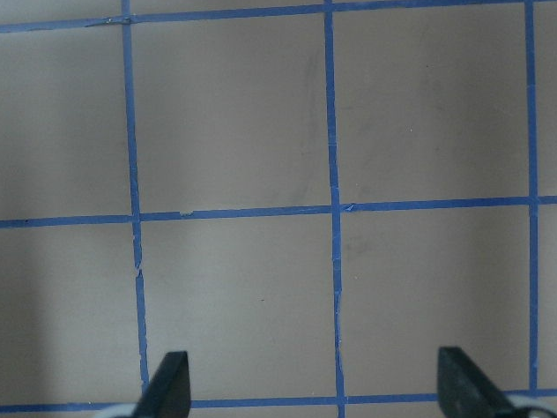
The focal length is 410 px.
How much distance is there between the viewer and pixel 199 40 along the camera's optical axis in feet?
1.594

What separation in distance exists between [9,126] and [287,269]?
0.381 m

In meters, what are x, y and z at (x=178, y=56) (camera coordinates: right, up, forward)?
(-0.119, 0.181, 0.488)

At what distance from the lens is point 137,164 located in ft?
1.629

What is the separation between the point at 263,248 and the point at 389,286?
160 mm

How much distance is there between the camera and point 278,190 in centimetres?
49.4

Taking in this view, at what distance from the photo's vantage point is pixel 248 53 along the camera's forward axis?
48.5 centimetres

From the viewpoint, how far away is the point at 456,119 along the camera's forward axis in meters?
0.483

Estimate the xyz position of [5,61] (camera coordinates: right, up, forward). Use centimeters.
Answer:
(-33.0, 17.9, 49.3)

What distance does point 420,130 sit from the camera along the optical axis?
1.591 ft

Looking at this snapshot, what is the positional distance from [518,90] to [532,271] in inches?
8.50

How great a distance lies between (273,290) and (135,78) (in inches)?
12.02

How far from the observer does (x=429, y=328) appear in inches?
19.60

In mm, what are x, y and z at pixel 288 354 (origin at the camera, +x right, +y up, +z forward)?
(13, -180, 505)

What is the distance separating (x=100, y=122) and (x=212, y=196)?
0.163 m

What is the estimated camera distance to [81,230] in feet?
1.648

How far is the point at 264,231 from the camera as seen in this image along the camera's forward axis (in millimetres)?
497

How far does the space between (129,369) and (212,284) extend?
6.01 inches

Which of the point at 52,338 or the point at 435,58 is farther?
the point at 52,338
